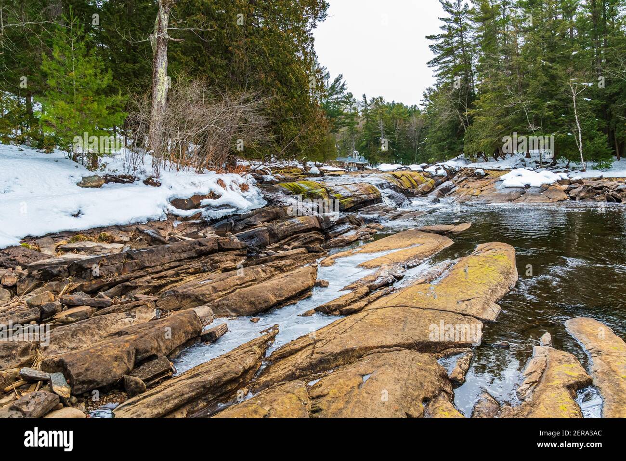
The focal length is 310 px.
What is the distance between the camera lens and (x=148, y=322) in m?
4.73

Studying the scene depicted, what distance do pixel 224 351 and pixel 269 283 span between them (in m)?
2.06

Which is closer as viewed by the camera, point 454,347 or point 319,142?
point 454,347

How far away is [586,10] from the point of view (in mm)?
31141

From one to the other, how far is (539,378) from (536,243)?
808cm

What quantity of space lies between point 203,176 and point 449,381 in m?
11.0

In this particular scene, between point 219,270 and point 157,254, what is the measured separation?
1490 millimetres

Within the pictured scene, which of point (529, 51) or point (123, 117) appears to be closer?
point (123, 117)

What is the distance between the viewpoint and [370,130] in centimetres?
5981

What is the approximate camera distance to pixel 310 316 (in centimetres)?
547

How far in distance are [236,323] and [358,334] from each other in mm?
2169

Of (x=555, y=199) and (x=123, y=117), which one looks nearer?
(x=123, y=117)

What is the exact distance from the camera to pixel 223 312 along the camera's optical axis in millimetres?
5512

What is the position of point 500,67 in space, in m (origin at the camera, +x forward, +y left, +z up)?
(34.62, -21.22, 18.44)

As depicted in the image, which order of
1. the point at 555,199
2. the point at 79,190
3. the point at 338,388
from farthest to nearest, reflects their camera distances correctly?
1. the point at 555,199
2. the point at 79,190
3. the point at 338,388

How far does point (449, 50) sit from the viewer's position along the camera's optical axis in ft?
134

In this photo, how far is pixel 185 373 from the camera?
12.3ft

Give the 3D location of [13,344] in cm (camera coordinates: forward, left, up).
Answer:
(377, 369, -140)

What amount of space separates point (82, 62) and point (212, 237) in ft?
22.9

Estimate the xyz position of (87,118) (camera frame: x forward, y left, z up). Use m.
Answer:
(9.50, 6.99, 3.47)

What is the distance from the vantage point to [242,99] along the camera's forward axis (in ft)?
42.3

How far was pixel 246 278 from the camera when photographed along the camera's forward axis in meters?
6.61

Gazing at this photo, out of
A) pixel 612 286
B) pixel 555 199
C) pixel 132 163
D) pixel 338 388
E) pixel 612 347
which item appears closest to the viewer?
pixel 338 388
